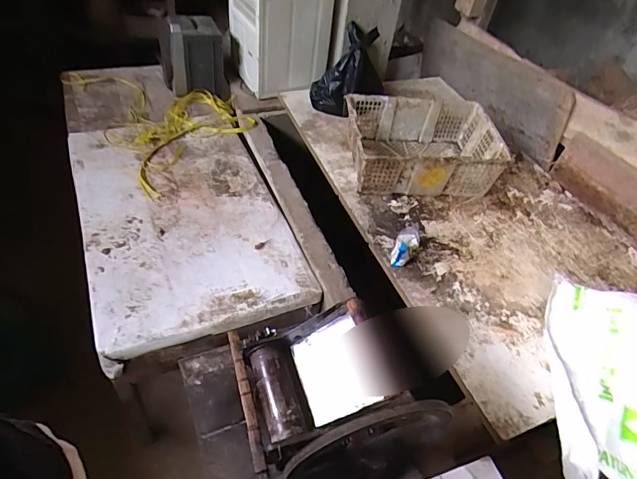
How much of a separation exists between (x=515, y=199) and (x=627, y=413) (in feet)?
2.407

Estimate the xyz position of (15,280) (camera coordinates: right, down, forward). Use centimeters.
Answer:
(-105.9, 14.4, 152.5)

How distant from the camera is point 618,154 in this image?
1.332 m

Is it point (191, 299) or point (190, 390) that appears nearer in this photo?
point (190, 390)

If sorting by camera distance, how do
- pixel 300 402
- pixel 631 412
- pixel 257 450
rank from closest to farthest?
pixel 257 450
pixel 300 402
pixel 631 412

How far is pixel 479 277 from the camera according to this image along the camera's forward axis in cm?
118.0

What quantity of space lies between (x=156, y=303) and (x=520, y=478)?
0.940 meters

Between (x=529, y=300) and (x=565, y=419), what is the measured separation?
0.323m

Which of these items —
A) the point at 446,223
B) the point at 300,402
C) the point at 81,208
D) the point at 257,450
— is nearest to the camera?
the point at 257,450

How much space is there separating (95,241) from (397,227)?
0.816 metres

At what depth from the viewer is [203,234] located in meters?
1.192

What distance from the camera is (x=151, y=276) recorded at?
1.068 metres

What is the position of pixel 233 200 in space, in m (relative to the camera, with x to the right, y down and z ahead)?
(-0.254, -0.118, 1.308)

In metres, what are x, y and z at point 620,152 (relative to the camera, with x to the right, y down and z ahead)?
(0.921, -0.263, 1.329)

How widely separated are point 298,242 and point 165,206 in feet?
1.279

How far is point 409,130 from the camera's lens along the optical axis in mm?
1564

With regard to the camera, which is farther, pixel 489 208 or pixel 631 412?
pixel 489 208

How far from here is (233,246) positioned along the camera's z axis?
1181 millimetres

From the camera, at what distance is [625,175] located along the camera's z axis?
4.391 feet

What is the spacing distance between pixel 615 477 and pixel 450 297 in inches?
18.68

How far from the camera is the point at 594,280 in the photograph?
1217mm

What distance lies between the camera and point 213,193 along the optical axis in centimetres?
130.3
